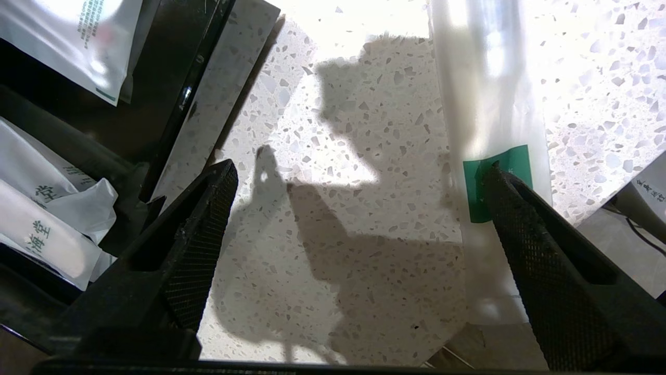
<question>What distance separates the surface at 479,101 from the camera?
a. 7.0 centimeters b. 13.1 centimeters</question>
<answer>b</answer>
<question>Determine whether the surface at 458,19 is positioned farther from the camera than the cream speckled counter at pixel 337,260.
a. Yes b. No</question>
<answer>b</answer>
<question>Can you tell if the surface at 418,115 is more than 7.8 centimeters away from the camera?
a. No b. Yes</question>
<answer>b</answer>
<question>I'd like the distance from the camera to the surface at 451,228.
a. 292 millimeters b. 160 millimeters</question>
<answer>b</answer>
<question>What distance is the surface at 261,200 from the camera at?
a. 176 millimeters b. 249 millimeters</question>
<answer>a</answer>
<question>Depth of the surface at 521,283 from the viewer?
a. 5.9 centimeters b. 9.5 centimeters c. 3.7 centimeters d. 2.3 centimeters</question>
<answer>b</answer>
